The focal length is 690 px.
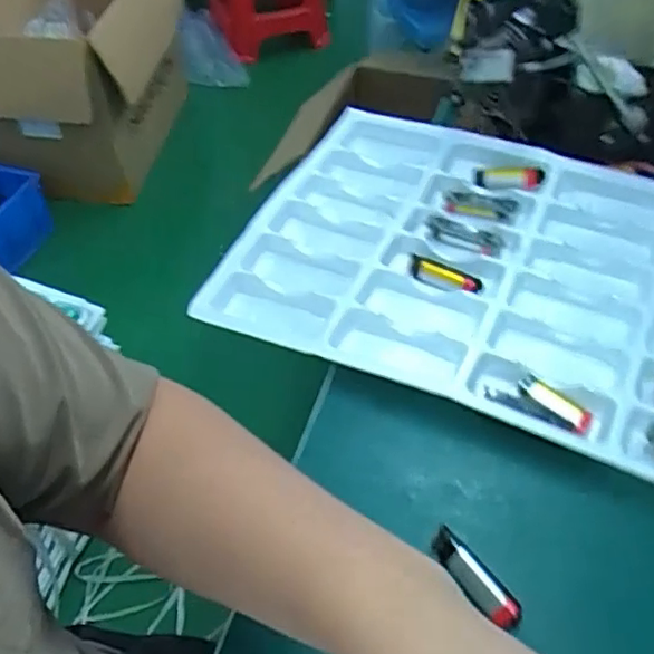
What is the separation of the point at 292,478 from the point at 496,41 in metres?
0.49

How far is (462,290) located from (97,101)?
4.970ft

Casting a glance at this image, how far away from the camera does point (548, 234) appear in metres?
0.62

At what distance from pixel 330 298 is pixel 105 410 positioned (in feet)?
0.87

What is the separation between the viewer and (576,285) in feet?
1.93

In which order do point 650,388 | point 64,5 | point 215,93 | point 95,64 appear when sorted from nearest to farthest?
point 650,388 → point 95,64 → point 64,5 → point 215,93

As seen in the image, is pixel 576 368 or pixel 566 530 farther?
pixel 576 368

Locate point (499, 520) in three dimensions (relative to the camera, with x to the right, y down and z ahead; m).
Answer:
(0.115, 0.129, 0.455)

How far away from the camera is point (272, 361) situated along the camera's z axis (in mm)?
543

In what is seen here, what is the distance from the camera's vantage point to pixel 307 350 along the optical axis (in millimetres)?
527

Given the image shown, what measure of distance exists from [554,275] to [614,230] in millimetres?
90

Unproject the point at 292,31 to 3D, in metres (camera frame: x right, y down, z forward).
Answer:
(-0.135, -1.172, 2.723)

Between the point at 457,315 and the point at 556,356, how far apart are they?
83 millimetres

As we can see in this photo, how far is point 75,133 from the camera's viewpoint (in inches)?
72.79

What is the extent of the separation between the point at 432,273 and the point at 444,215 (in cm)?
9.4

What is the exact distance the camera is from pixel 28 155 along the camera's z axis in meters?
1.94

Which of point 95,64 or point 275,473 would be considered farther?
point 95,64

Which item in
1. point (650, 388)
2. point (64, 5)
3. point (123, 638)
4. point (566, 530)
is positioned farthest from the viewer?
point (64, 5)

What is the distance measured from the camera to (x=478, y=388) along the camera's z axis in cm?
50.2

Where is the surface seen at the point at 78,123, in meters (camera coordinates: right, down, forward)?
(-0.668, -0.548, 1.843)

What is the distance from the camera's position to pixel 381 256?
60.4 centimetres

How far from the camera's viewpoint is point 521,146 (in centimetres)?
67.5

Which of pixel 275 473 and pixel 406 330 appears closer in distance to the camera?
pixel 275 473
